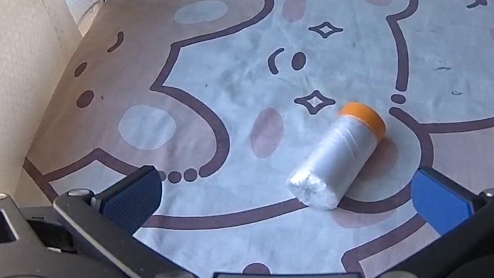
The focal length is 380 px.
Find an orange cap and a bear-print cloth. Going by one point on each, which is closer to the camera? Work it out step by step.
Orange cap: pixel (359, 110), depth ≈ 30.6 cm
Bear-print cloth: pixel (212, 71), depth ≈ 39.0 cm
Compare the depths: 30.6 < 39.0
Closer to the camera: orange cap
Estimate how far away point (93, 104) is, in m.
0.372
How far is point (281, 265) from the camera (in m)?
0.266
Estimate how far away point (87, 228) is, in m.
0.073
